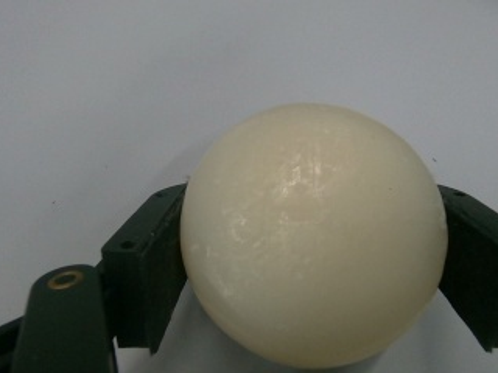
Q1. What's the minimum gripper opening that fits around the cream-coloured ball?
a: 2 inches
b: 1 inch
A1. a

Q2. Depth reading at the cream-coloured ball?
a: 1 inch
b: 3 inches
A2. b

